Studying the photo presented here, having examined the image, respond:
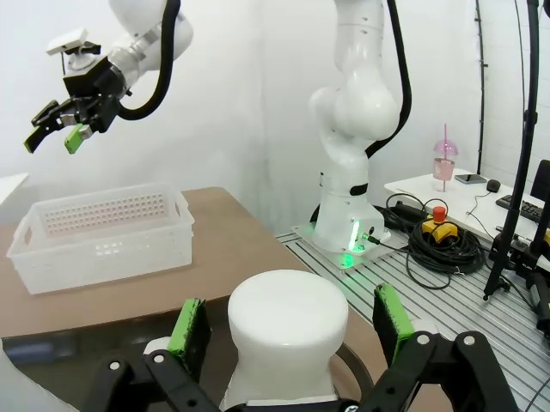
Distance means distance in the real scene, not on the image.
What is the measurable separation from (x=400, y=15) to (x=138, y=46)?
1.710 meters

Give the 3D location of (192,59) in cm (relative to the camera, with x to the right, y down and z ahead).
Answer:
(-34.9, -63.7, 118.2)

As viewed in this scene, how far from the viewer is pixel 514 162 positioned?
182.1 centimetres

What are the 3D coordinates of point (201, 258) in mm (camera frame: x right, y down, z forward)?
(-114, 76, 475)

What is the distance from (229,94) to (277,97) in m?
0.229

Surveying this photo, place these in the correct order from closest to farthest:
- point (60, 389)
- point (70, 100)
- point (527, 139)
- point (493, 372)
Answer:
1. point (493, 372)
2. point (60, 389)
3. point (70, 100)
4. point (527, 139)

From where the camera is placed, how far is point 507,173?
188.5 centimetres

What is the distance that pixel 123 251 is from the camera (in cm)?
39.9

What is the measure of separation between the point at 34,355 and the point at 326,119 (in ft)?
2.253

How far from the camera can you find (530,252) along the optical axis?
603 millimetres

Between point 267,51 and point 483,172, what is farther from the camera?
point 483,172

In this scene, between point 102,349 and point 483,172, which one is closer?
point 102,349

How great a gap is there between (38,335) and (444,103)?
2.305 metres

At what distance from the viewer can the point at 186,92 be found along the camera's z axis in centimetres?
121.7

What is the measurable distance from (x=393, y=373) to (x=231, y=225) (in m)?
0.520

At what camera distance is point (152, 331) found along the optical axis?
0.306 meters

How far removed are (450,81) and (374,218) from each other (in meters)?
1.703

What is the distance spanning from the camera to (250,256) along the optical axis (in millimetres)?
486

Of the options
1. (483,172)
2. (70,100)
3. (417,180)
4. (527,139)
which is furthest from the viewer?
(483,172)

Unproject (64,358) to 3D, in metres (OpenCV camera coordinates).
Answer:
(-0.229, 0.162, 0.256)

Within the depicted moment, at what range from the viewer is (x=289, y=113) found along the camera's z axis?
143.1 cm

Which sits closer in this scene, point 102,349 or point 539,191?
point 102,349

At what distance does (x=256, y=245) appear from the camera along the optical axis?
1.694ft
